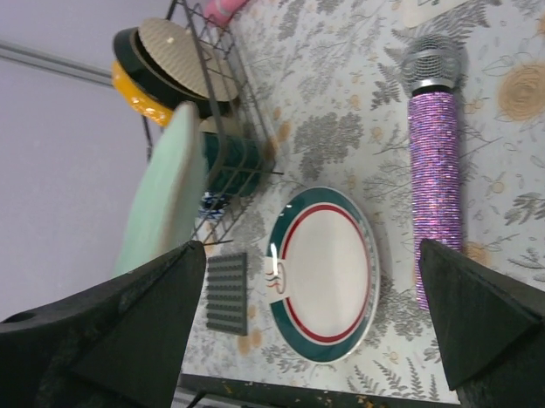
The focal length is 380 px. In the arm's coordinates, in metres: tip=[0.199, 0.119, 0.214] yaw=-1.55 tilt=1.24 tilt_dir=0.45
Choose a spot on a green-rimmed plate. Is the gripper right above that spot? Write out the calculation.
Green-rimmed plate: pixel (321, 268)
Where the gripper would land: (532, 254)
Offset right in the image ≈ -0.239 m
Offset up in the image ≈ -0.011 m
Image right, in the arm's axes = (cos(yaw), sin(yaw)) = (cos(-1.55), sin(-1.55)) = (0.021, -1.000)
Image up, in the arm's axes = (-sin(yaw), cos(yaw)) = (1.000, 0.021)
Move = offset right * image right + offset up * image up = -0.239 * (0.021, -1.000) + (-0.011) * (1.000, 0.021) = (-0.016, 0.239) m
New position = tip + move = (0.199, 0.119) + (-0.016, 0.239) = (0.183, 0.358) m
Distance to move = sqrt((-0.016)^2 + 0.239^2) = 0.240 m
Lined up (within 0.02 m)? 0.240 >= 0.02, so no
